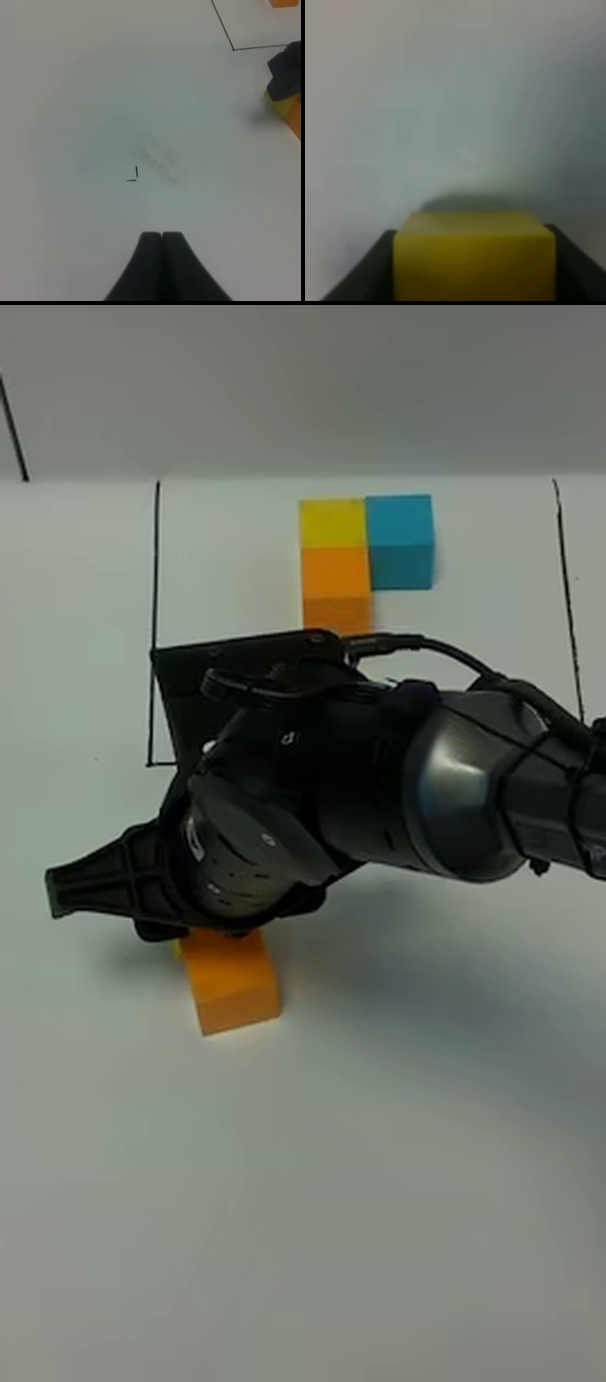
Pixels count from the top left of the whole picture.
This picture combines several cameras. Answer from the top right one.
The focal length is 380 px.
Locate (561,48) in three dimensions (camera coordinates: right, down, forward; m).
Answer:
(0.037, -0.036, 0.135)

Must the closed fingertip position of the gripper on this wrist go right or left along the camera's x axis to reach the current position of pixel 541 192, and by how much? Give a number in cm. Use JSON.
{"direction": "right", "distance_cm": 2.8}

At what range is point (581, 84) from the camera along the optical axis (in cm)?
13.4

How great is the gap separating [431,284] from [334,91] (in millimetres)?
90

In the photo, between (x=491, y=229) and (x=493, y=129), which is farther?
(x=493, y=129)

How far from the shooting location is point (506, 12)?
0.139 meters

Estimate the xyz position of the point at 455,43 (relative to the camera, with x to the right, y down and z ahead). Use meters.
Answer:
(0.000, -0.040, 0.142)

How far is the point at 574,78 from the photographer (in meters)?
0.134

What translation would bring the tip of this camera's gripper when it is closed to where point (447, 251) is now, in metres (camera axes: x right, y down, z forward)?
(-0.004, -0.006, -0.029)

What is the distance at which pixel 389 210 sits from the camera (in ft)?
0.469

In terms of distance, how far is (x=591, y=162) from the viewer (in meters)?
0.133

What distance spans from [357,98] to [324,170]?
31mm

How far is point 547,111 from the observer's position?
0.135 metres

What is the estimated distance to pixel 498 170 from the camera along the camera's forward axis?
0.137 metres

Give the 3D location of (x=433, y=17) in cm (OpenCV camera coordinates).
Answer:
(-0.8, -5.0, 14.4)

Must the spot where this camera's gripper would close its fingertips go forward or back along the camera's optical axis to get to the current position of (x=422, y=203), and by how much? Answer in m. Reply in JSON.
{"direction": "forward", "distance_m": 0.021}

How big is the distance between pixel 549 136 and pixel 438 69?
0.155ft

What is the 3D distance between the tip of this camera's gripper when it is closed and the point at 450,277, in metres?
0.030

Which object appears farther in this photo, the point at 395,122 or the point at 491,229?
the point at 395,122

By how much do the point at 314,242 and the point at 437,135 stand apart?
0.207 feet

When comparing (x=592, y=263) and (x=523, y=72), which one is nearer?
(x=592, y=263)

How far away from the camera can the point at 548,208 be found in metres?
0.135

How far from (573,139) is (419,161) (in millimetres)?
55

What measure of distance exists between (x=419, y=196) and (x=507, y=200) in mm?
32

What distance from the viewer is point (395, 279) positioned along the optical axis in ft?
0.303
